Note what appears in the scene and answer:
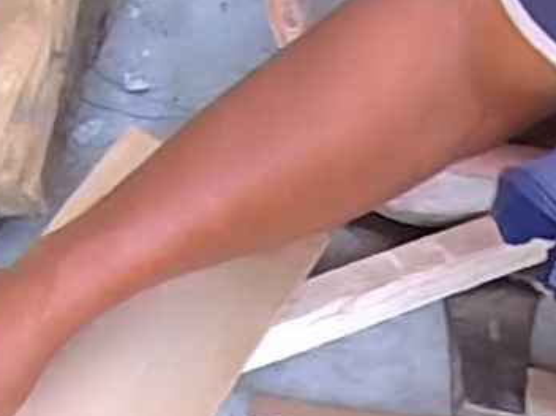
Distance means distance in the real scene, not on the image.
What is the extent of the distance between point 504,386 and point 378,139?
0.780ft

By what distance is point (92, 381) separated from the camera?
48.5cm

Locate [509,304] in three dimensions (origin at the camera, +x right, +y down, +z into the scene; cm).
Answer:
(15.0, 6.4, 60.6)

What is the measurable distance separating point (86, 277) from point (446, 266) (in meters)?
0.258

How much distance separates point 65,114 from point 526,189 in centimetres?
34.5

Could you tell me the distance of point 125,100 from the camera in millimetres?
658

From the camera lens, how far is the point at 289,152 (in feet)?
1.263

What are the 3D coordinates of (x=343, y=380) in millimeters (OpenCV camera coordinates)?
(41, 112, 579)

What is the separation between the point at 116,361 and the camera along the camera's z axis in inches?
19.32

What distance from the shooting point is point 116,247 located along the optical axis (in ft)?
1.315

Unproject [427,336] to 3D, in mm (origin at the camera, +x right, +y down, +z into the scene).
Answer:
(97, 85, 599)

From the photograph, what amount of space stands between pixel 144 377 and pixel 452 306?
8.65 inches

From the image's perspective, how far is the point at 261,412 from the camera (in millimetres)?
540

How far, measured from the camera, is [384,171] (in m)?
0.397

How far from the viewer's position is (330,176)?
393 mm

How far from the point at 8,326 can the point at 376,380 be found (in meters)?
0.264

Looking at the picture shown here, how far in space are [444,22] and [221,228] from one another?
12.8cm

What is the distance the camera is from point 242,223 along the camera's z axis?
1.323 ft
